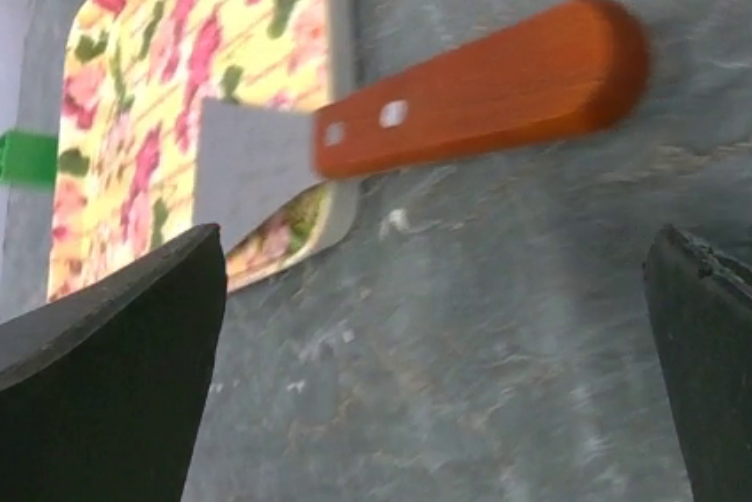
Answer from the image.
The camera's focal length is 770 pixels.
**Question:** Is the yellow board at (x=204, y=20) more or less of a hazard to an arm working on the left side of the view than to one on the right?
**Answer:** more

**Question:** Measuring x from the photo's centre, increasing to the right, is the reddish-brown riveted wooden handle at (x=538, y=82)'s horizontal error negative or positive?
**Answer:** positive

